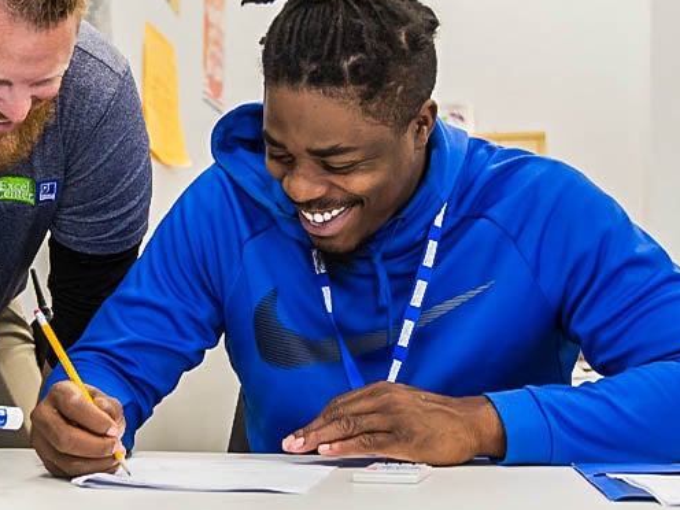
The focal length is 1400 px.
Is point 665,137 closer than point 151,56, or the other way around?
point 151,56

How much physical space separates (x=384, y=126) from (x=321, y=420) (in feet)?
1.19

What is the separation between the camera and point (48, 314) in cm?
216

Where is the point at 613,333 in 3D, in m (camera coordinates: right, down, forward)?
(0.30, 0.09, 1.59)

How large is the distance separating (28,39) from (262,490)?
597mm

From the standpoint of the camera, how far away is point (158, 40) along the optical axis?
360 cm

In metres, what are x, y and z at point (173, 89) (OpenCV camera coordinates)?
(-0.45, -0.45, 3.76)

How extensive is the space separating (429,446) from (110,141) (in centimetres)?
72

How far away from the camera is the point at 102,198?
1.92 m

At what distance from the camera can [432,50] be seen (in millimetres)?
1668

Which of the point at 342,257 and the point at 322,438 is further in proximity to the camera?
the point at 342,257

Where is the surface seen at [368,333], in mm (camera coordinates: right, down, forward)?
(32, 92, 1657)

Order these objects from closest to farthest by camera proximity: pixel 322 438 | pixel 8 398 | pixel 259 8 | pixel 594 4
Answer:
1. pixel 322 438
2. pixel 8 398
3. pixel 259 8
4. pixel 594 4

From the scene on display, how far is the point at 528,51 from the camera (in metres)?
6.46

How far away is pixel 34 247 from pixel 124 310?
1.00 ft

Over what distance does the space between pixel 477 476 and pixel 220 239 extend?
1.67 ft

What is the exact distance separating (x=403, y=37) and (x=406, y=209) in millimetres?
198

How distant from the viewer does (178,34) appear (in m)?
3.85

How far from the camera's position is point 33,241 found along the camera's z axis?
1.92 m

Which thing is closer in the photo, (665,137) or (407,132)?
(407,132)

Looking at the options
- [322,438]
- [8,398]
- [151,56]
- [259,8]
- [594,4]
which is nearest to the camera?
[322,438]

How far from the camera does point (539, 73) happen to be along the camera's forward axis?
21.2 feet

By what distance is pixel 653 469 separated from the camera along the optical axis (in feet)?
4.48
